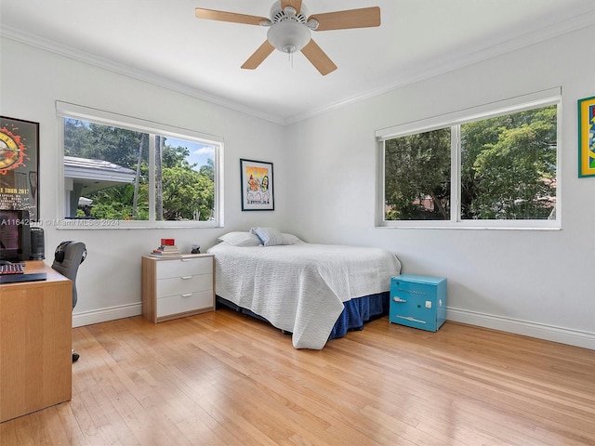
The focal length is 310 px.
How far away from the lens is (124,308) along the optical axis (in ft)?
10.4

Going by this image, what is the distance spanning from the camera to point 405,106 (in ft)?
11.2

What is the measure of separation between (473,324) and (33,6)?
4.42 meters

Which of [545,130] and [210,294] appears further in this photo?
[210,294]

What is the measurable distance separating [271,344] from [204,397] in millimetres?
835

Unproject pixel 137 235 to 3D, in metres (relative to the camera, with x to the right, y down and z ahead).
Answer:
(-1.69, 0.13, 3.28)

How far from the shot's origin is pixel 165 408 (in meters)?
1.60

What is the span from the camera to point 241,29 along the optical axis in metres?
2.53

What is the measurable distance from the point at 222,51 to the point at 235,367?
8.73 feet

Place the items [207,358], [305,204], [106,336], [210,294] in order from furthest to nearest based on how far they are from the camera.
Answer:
[305,204], [210,294], [106,336], [207,358]

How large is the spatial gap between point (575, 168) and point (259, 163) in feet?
11.2

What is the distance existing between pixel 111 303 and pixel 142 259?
0.50m

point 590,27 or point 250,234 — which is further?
point 250,234

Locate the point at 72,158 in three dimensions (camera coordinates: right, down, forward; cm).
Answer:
(-214, -61, 296)

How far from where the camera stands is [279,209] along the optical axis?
15.5ft

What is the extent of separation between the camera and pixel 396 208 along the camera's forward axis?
3650 millimetres

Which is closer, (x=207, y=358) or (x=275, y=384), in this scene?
(x=275, y=384)

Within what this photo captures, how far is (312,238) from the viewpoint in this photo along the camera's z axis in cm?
439

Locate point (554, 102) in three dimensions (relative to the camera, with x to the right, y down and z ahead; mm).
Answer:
(2127, -996, 2576)

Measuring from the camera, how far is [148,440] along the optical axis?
53.5 inches

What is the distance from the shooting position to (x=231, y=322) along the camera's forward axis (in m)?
3.03

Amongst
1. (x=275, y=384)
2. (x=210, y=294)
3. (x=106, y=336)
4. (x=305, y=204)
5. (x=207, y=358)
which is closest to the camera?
(x=275, y=384)

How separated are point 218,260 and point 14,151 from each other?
6.49 ft
